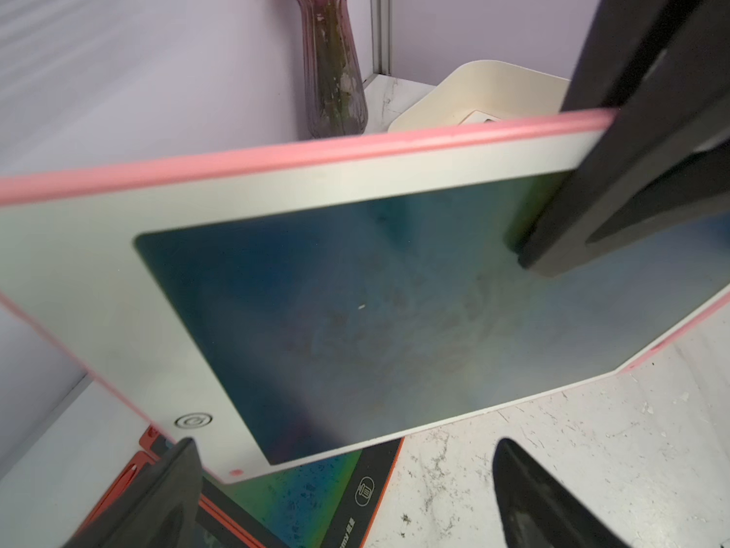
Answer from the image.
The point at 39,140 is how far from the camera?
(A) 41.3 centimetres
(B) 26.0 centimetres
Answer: B
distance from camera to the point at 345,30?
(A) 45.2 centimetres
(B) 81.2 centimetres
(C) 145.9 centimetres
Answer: A
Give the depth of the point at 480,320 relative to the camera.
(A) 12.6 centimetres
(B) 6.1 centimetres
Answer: A
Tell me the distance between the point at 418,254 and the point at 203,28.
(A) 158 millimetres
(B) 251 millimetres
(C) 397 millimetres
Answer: C
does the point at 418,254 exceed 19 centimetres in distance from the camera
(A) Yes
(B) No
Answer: B
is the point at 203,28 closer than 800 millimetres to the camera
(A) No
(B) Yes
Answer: B
